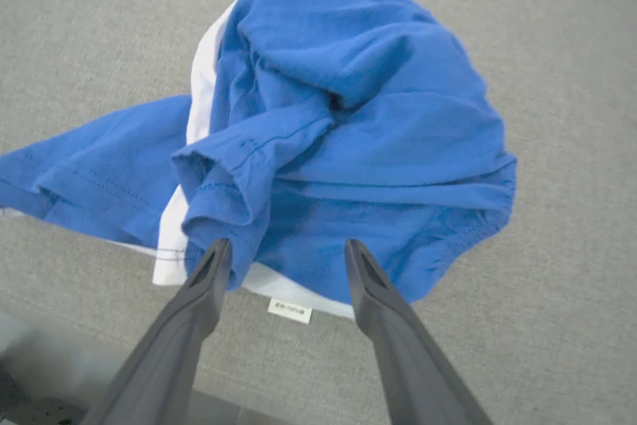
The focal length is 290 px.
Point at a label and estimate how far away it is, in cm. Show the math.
Location: (286, 309)
Endpoints: (269, 305), (310, 316)
Apparent size = √((310 - 269)² + (316 - 305)²) = 42 px
Real size ≈ 2.6 cm
Distance = focal length · real size / apparent size = 290 · 2.6 / 42 = 18.0 cm
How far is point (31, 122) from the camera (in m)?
0.20
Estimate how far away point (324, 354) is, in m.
0.18
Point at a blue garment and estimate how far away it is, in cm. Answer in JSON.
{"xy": [352, 150], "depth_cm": 13.4}
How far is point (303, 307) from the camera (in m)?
0.18
